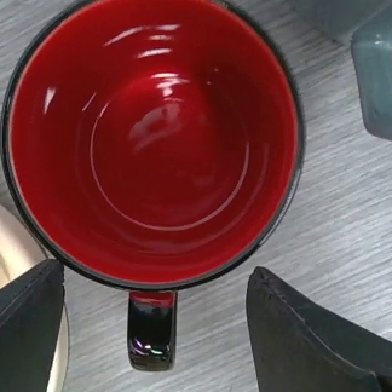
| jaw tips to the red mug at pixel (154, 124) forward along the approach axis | 0.081 m |
